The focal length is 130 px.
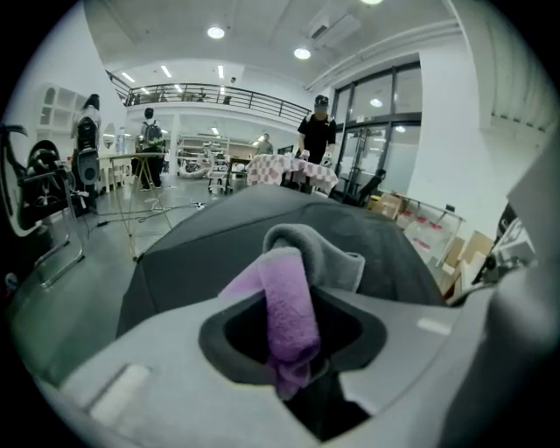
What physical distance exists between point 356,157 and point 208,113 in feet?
17.005

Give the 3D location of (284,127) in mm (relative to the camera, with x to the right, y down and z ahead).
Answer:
(-66, -3837, 4691)

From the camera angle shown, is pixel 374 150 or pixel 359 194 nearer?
pixel 359 194

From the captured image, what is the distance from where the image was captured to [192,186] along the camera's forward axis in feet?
8.516

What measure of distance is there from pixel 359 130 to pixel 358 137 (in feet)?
0.839

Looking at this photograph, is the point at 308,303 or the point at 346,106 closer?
the point at 308,303

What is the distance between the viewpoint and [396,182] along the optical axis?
8.437 feet

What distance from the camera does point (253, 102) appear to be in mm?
4007

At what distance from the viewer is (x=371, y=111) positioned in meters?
2.812

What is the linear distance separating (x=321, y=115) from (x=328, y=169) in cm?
81.7

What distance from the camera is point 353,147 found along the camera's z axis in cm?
359.8

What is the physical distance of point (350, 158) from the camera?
3719 mm

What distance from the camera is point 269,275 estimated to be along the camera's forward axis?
3.06 inches

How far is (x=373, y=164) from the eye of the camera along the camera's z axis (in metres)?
3.063

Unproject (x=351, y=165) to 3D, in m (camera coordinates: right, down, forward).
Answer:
(2.030, -1.749, 3.711)

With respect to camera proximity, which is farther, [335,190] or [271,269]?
[335,190]

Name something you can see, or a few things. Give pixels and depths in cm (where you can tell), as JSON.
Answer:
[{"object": "cloth", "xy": [292, 302], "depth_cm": 7.5}, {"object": "umbrella", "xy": [201, 262]}]

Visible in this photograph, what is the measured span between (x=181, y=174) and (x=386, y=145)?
20.030ft
